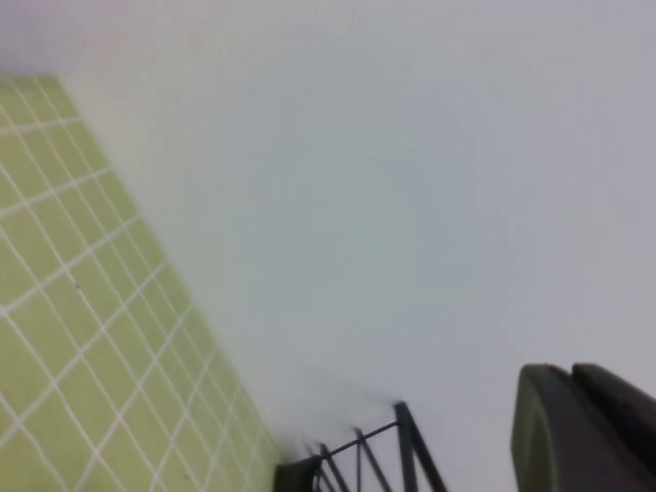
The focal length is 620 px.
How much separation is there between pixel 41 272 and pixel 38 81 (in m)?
0.170

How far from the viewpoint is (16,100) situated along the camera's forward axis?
413mm

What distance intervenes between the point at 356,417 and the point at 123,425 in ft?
0.839

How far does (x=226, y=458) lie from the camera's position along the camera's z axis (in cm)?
46.8

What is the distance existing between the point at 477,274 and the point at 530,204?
0.069m

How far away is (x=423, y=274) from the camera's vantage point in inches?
20.09

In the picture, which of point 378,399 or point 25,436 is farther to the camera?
point 378,399

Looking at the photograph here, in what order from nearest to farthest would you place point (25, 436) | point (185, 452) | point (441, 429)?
point (25, 436)
point (185, 452)
point (441, 429)

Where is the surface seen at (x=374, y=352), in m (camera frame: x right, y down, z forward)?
(0.044, 0.086, 0.543)

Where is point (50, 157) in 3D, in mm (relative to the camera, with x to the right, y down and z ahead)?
(-185, -66, 421)

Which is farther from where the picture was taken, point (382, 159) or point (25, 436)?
point (382, 159)

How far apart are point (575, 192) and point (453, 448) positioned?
0.849ft

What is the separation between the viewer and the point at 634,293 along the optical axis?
50.7cm

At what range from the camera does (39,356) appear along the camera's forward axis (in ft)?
1.063

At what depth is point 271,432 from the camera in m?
0.580

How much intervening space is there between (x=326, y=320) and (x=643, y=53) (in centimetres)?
31.1

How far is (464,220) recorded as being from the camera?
488mm

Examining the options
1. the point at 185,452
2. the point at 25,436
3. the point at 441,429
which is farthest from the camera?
the point at 441,429

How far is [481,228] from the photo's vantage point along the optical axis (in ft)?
1.608

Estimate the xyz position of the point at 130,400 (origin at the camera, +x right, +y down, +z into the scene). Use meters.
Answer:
(-0.120, 0.090, 0.385)

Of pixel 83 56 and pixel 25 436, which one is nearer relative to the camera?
pixel 25 436

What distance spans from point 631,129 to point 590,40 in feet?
0.239

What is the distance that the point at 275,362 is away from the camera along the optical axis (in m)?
0.552
